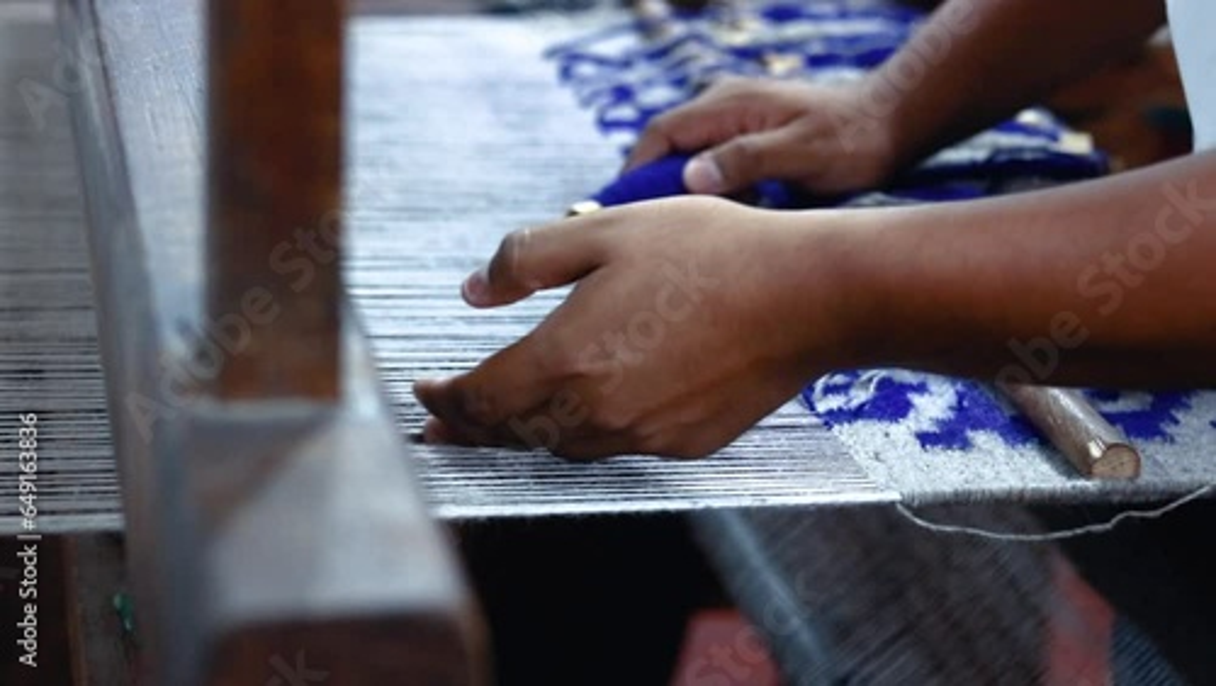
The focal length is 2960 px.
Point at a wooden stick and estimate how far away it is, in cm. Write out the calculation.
Location: (1076, 431)
Edge pixels: (998, 385), (1139, 475)
Size in the image = √((1139 - 998)² + (475 - 385)²) = 167 px
True size ≈ 7.0 cm
Distance = focal length · true size / size in the image = 2960 · 7.0 / 167 = 124.1 cm
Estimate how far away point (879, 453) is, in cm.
124.8
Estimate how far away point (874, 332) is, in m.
1.154
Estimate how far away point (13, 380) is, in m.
1.287
